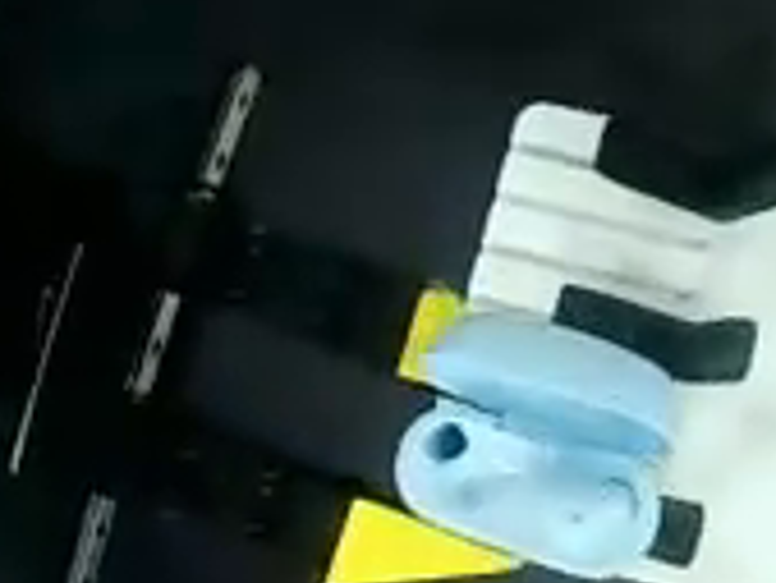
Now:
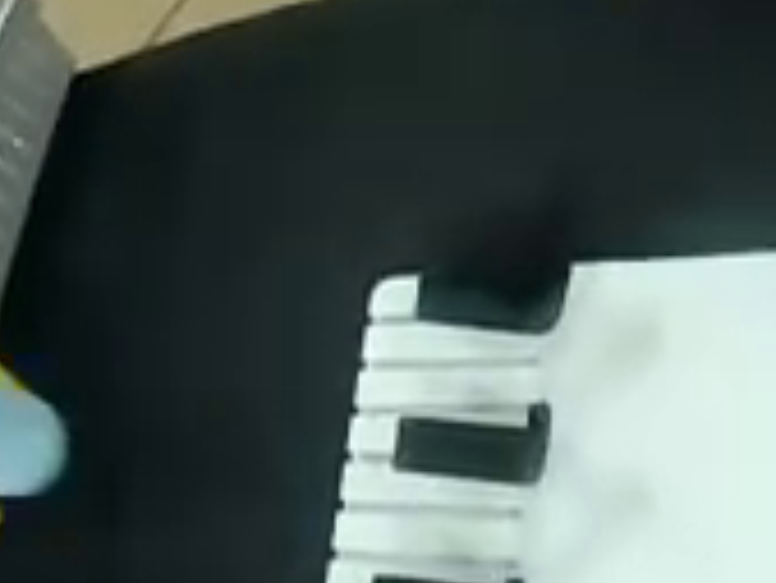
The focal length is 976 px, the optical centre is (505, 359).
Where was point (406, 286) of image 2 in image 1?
[577, 125]
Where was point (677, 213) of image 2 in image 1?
out of view
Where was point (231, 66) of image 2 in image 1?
out of view
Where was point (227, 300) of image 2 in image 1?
[316, 71]
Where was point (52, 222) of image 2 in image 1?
out of view
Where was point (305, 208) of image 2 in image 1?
out of view
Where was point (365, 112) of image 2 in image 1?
out of view
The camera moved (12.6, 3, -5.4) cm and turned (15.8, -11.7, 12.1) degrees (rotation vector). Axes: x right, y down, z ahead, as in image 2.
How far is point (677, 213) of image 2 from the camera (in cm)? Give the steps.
In image 1: out of view, so can't triangulate
Depth by eye ≈ 37.9 cm
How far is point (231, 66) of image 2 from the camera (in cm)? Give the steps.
In image 1: out of view, so can't triangulate
Depth by eye ≈ 52.4 cm
